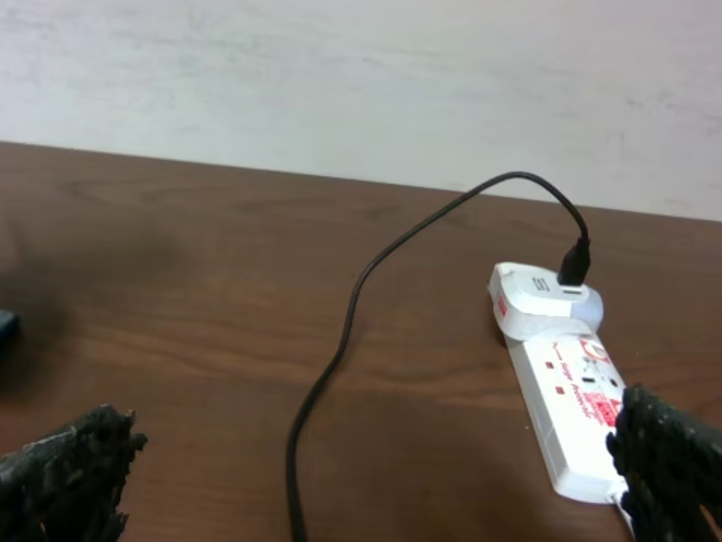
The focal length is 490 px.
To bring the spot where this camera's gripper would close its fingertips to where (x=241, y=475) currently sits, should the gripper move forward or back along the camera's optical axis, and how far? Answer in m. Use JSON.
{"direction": "forward", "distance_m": 0.164}

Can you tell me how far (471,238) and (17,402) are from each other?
405 millimetres

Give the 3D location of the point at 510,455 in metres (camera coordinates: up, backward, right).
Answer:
(-0.108, -0.286, 0.088)

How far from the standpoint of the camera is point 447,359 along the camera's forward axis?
0.352m

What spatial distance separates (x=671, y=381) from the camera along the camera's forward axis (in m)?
0.355

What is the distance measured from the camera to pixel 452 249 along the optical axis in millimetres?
487

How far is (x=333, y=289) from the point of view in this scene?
409 millimetres

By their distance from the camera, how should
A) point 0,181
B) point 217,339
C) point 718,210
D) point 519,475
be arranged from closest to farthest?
point 519,475 → point 217,339 → point 0,181 → point 718,210

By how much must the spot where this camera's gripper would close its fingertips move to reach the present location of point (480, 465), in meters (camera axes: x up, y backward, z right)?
(-0.077, -0.184, 0.069)

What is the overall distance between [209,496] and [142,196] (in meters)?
0.367

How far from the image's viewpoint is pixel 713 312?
43.7cm

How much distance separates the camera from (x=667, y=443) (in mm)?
79

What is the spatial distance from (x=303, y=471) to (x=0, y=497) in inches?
8.46

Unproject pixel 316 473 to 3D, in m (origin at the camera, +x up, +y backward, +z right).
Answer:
(-0.110, -0.265, -0.024)

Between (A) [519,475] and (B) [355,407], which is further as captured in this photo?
(B) [355,407]

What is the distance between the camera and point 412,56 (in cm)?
51.8

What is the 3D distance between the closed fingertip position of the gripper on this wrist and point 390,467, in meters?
0.194

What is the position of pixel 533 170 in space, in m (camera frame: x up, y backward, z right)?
(0.119, -0.581, 0.205)

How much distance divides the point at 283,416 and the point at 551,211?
42.8 centimetres

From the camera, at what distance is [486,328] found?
0.384m

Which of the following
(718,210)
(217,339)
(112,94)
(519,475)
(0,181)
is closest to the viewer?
(519,475)

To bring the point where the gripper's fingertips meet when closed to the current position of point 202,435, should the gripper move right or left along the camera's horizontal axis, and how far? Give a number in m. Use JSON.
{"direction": "left", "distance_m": 0.090}

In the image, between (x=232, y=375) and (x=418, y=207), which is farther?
(x=418, y=207)

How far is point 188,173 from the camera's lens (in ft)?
1.890

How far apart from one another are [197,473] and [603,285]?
1.260 ft

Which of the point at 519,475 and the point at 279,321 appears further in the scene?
the point at 279,321

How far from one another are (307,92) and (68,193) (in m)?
0.276
